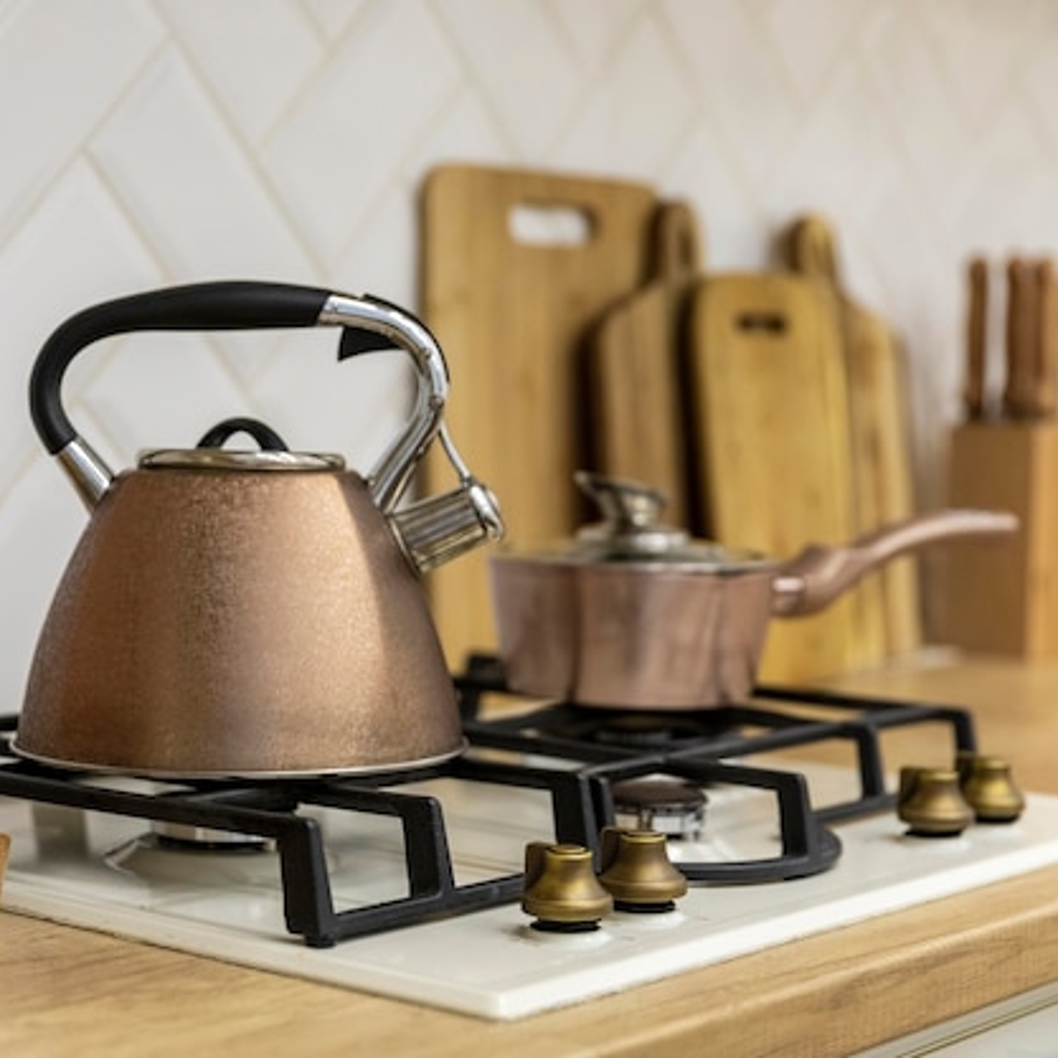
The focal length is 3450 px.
Please determine how far apart the wooden knife block located at [1033, 556] and the saucepan lid located at [643, 534] are. -> 74 centimetres
Give me the direct distance from the white stovetop located at [503, 942] to the copper kettle located at [249, 577]. -> 23 centimetres
For the copper saucepan and the surface at [886, 163], which is farther from the camera? -> The surface at [886, 163]
How far into the scene is the saucepan lid, counting from the camera? -> 204 centimetres
